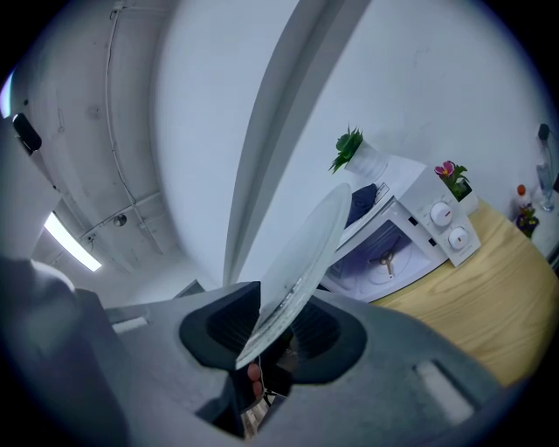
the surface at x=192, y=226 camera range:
54.5 in
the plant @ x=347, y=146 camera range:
11.3 in
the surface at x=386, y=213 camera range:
8.8 in
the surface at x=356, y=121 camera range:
14.6 in
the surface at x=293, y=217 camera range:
29.7 in
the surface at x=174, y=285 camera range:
94.9 in
